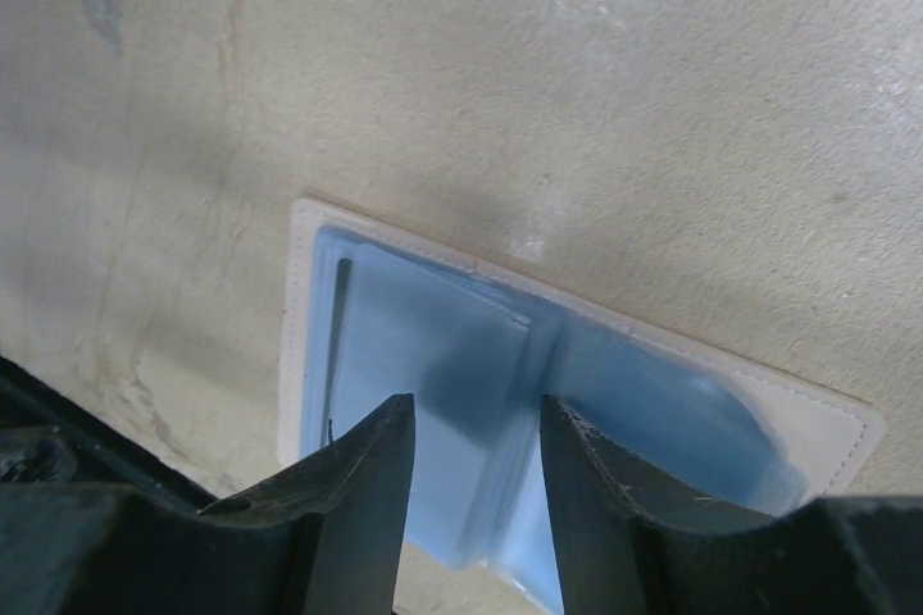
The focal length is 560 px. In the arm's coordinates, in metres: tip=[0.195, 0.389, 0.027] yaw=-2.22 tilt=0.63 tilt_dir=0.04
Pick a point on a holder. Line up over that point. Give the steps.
Holder: at (441, 322)
Going straight down, the gripper lands at: (482, 406)
Error right in the picture ≈ -0.012 m
Error up in the picture ≈ 0.022 m
Picture right, in the arm's axes = (cos(yaw), sin(yaw)) = (cos(-2.22), sin(-2.22)) = (-0.605, -0.797)
Picture up, in the arm's axes = (-sin(yaw), cos(yaw)) = (0.797, -0.605)
Move = error right · picture right + error up · picture up = -0.012 · (-0.605, -0.797) + 0.022 · (0.797, -0.605) = (0.025, -0.004) m
Goal = tip + move = (0.195, 0.389) + (0.025, -0.004) = (0.220, 0.385) m
Distance to move = √(0.025² + (-0.004)²) = 0.025 m
Already lined up (within 0.02 m)? 0.025 ≥ 0.02, so no
